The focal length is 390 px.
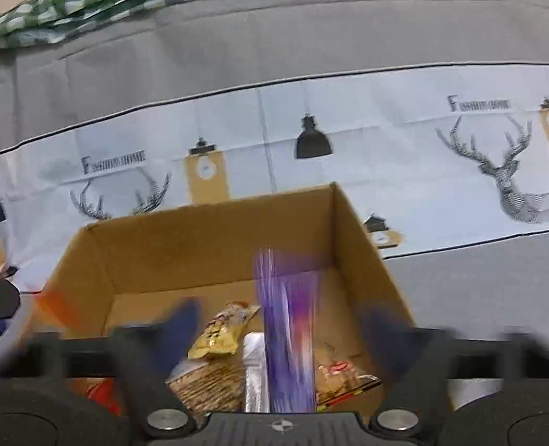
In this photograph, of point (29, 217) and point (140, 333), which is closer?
point (140, 333)

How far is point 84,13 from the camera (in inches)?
20.60

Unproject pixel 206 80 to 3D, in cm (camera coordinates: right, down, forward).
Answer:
(-10.5, -21.9, 56.6)

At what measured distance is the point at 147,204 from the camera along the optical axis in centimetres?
59.4

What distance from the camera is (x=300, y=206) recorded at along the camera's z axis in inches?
15.44

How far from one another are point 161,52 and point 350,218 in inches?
16.56

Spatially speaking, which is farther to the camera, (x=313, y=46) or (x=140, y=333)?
(x=313, y=46)

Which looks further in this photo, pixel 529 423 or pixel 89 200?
pixel 89 200

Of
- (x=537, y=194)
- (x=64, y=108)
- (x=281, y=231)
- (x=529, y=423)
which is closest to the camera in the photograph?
(x=529, y=423)

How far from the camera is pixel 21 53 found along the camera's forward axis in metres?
0.533

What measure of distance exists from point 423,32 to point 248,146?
349 mm

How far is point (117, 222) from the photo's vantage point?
0.387 meters

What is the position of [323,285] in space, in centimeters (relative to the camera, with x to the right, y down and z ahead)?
(5.2, 6.6, 40.8)

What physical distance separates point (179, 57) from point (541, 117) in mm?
622

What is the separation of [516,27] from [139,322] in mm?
770

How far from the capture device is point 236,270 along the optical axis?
1.406 ft

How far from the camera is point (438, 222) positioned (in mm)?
520

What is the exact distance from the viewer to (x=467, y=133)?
0.556 meters

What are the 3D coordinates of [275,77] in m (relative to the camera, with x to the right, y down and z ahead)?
(0.001, -0.221, 0.567)

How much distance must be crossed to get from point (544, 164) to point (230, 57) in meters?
0.543

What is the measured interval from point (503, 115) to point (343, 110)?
27.8cm

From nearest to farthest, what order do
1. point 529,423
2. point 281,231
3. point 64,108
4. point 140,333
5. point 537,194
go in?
point 529,423 < point 140,333 < point 281,231 < point 537,194 < point 64,108

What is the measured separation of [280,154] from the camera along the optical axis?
22.83 inches
